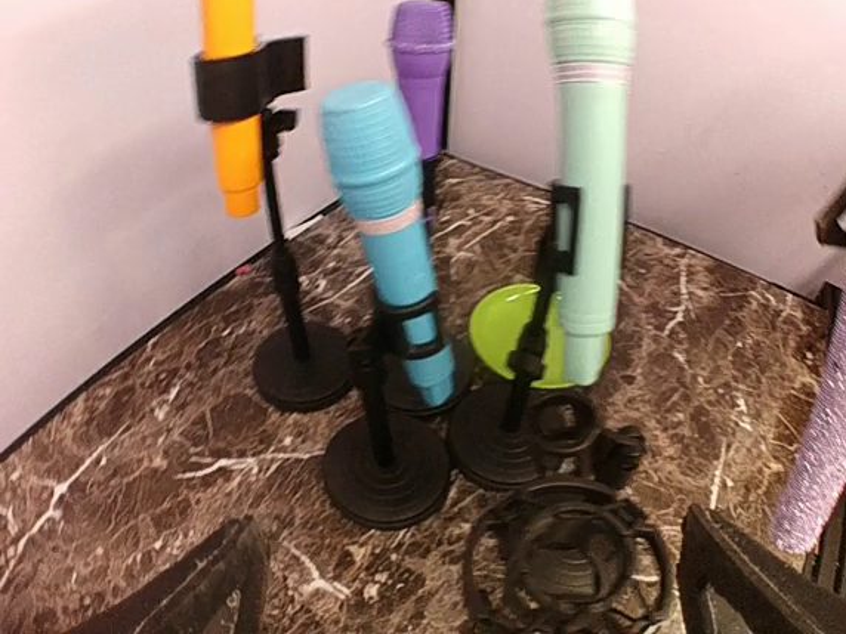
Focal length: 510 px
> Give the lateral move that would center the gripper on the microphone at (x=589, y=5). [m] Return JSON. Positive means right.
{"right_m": 0.056}
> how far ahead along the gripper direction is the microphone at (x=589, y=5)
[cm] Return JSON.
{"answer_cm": 17.9}
